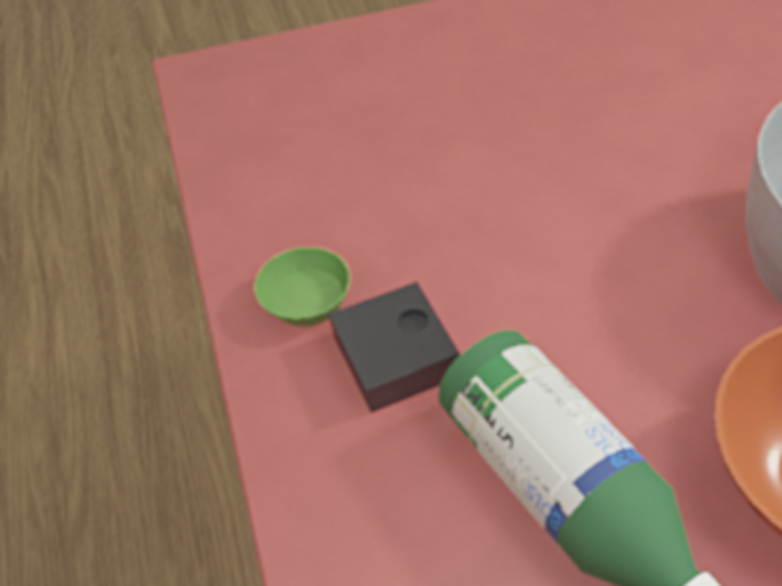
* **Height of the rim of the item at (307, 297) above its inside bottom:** 15 millimeters
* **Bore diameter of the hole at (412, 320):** 20 millimeters
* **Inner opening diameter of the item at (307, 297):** 61 millimeters
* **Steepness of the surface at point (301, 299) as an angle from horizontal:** 0 deg
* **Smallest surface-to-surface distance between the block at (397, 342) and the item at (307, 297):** 7 millimeters
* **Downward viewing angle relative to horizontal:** 49 deg
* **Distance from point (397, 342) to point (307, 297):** 88 millimeters
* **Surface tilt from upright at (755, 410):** 41 deg
